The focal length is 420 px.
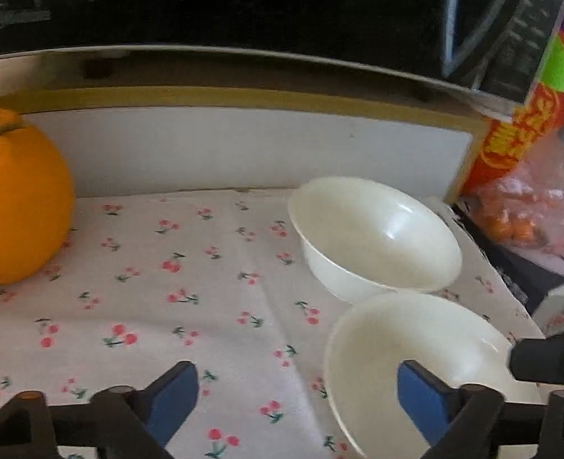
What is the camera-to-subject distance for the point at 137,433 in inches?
2.90

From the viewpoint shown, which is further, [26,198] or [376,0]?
[376,0]

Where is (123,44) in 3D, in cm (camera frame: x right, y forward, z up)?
(-9.2, 21.5, 10.9)

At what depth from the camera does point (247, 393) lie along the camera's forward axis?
0.193 m

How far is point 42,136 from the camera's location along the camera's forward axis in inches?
8.11

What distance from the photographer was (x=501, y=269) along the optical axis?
512mm

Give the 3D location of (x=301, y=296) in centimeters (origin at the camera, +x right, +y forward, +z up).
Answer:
(1.2, 25.6, -4.1)

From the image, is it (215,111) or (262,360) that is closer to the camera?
(262,360)

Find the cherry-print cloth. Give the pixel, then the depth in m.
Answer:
(166, 316), 0.221 m

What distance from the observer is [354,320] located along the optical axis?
0.191m

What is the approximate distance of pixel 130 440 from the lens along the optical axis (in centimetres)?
7.1

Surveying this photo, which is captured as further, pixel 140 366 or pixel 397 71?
pixel 397 71

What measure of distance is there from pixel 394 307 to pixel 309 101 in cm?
19.0

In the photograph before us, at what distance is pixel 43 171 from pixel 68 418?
160 mm

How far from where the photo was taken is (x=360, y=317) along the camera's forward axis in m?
0.194

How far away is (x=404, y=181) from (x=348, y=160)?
7.7 centimetres

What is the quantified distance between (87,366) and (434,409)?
16.2 centimetres

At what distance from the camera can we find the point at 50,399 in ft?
0.535
